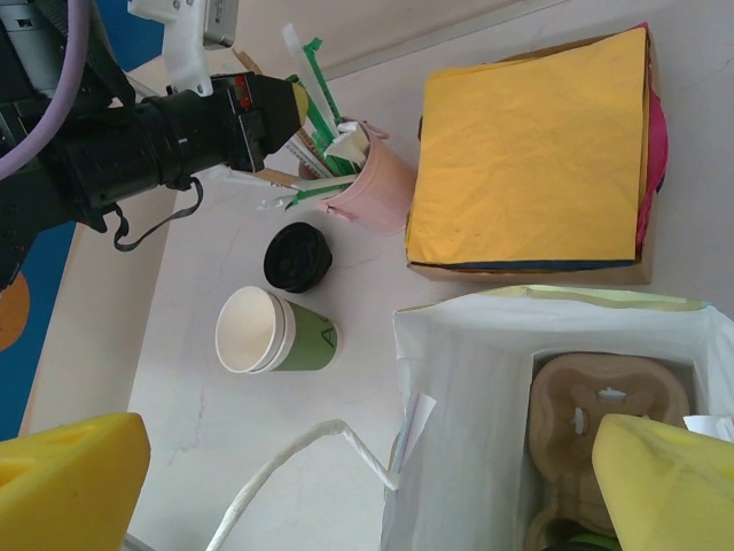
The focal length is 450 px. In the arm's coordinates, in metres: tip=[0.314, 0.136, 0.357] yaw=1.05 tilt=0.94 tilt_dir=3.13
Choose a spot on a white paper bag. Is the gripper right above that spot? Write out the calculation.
White paper bag: at (467, 496)
Going straight down, the gripper lands at: (601, 428)
Offset right in the image ≈ -0.059 m
Offset up in the image ≈ -0.038 m
Image right, in the arm's axes = (cos(yaw), sin(yaw)) = (cos(1.05), sin(1.05)) = (0.498, 0.867)
Image up, in the arm's axes = (-sin(yaw), cos(yaw)) = (-0.867, 0.498)
Move = offset right × image right + offset up × image up = -0.059 × (0.498, 0.867) + (-0.038) × (-0.867, 0.498) = (0.004, -0.070) m
Goal = tip + move = (0.314, 0.136) + (0.004, -0.070) = (0.318, 0.066) m
Distance to move = √(0.004² + (-0.070)²) = 0.070 m
Lined up (within 0.02 m)? 0.070 ≥ 0.02, so no
